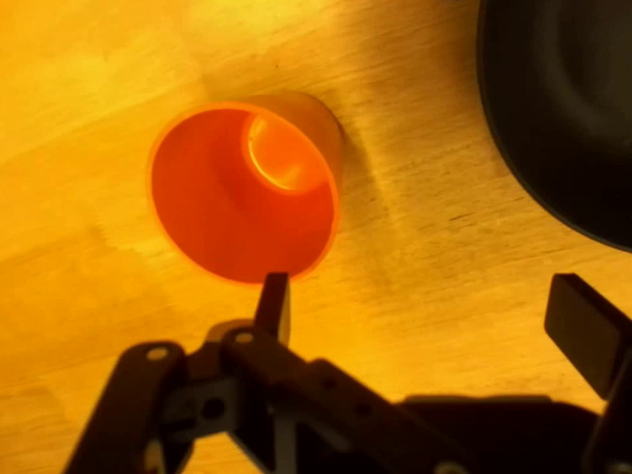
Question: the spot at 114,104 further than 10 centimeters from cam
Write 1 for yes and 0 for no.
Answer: 1

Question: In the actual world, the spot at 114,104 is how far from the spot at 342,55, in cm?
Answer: Roughly 13.3 centimeters.

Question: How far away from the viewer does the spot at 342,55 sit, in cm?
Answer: The spot at 342,55 sits about 23.9 centimeters away.

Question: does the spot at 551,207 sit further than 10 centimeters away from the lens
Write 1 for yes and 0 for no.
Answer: 1

